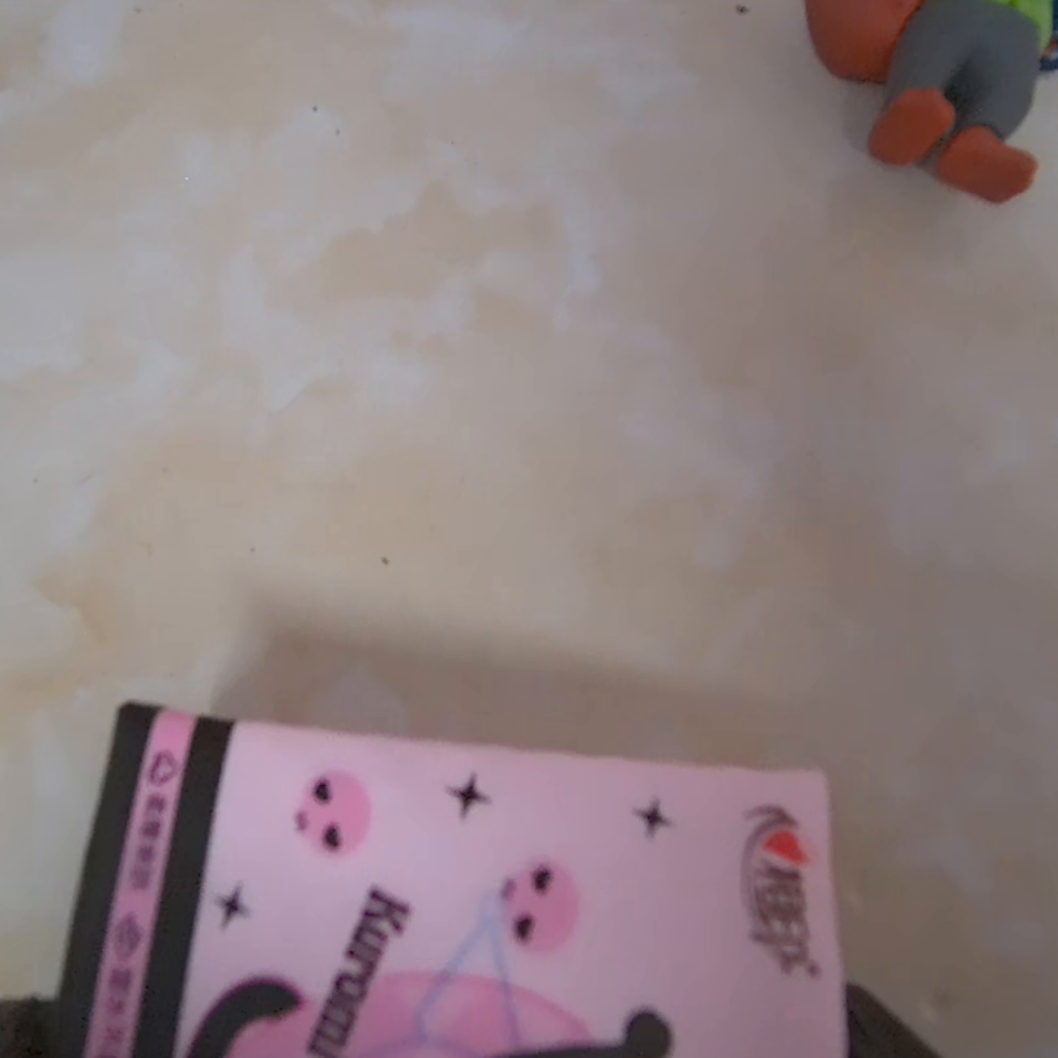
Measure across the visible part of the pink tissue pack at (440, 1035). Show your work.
Physical span ≈ 6.7 cm
Edges: (57, 1031), (845, 1040)
Span in pixels = √((845 − 57)² + (1040 − 1031)²) = 788 px
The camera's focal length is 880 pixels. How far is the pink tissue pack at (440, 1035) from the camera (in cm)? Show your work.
Depth = focal length × physical span / span in pixels = 880 × 6.7 / 788 = 7.5 cm
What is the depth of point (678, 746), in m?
0.112
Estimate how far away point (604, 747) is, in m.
0.112
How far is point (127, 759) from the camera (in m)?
0.082
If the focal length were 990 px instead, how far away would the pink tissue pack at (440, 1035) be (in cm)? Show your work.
Depth = focal length × physical span / span in pixels = 990 × 6.7 / 788 = 8.4 cm
